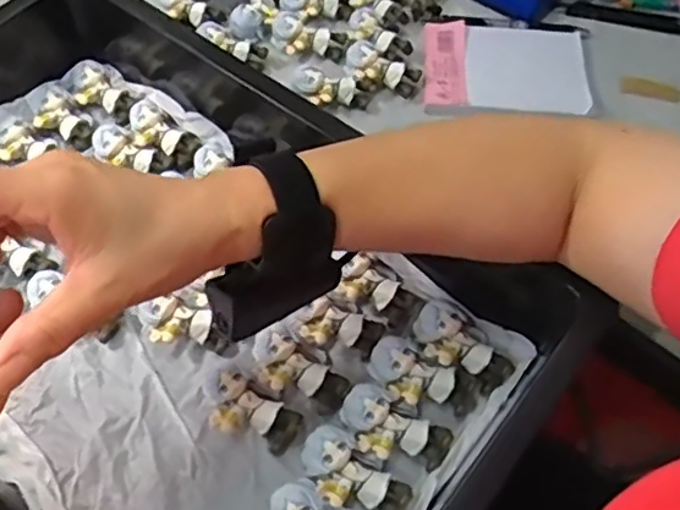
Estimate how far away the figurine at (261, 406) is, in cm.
40.2
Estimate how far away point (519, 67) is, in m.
0.521
